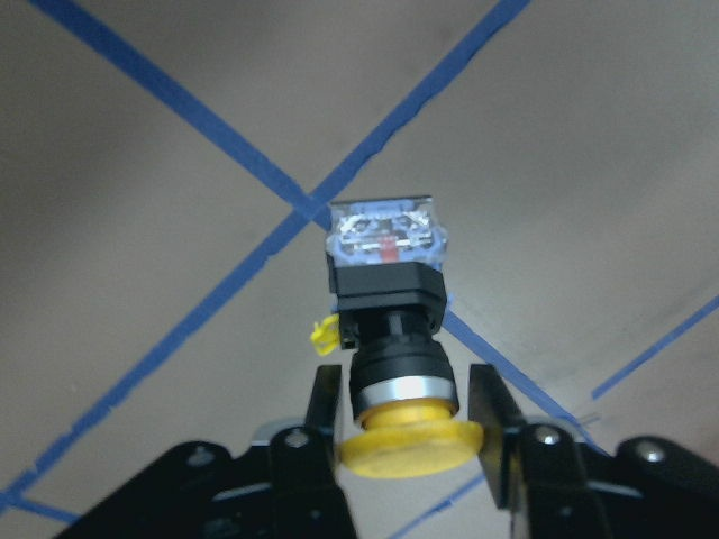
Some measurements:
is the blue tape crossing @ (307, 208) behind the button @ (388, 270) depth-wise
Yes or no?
yes
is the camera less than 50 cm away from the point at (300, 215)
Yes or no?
yes
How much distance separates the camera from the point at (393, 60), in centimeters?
~21.2 cm
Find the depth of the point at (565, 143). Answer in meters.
~0.249 m
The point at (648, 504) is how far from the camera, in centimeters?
~9.6 cm
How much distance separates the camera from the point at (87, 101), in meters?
~0.196 m
